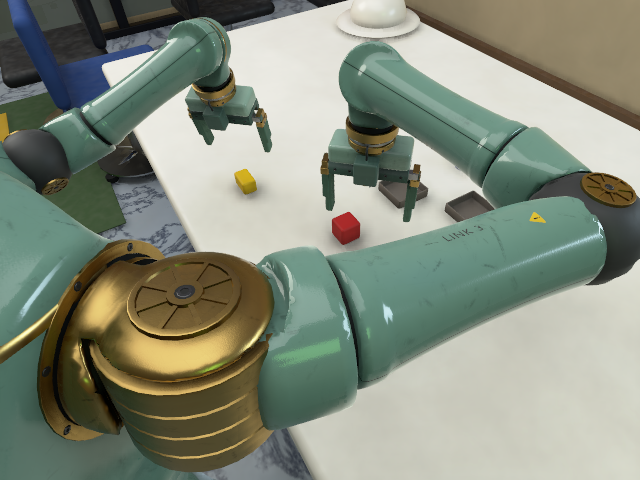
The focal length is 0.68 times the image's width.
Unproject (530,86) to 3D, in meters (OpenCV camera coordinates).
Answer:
(0.552, -0.403, 1.151)

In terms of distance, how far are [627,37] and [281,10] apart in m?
2.52

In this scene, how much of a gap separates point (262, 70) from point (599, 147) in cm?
89.0

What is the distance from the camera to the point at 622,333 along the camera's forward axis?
65.2 cm

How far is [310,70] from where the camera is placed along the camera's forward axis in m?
1.26

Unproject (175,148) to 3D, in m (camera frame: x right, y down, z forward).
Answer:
(-0.338, -0.214, 1.027)

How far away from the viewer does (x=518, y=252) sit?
295mm

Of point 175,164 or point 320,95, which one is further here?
point 320,95

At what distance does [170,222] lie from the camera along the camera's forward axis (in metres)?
1.95

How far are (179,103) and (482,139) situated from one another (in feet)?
3.16

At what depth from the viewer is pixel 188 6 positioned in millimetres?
2287

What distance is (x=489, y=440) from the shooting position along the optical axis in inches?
21.94

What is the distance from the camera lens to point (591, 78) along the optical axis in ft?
7.59

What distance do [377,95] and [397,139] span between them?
112mm

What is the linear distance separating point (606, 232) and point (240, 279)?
0.865 ft

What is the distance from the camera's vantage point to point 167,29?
344.6cm

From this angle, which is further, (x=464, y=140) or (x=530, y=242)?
(x=464, y=140)

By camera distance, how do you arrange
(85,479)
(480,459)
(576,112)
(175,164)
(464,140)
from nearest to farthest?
(85,479), (464,140), (480,459), (175,164), (576,112)

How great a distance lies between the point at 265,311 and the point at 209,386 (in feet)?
0.15

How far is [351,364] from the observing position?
23.7 cm

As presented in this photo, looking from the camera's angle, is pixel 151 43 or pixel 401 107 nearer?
pixel 401 107

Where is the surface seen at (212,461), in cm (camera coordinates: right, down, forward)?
(-6.0, 12.3, 24.3)

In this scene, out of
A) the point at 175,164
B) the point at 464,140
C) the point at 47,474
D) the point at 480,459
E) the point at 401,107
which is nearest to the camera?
the point at 47,474
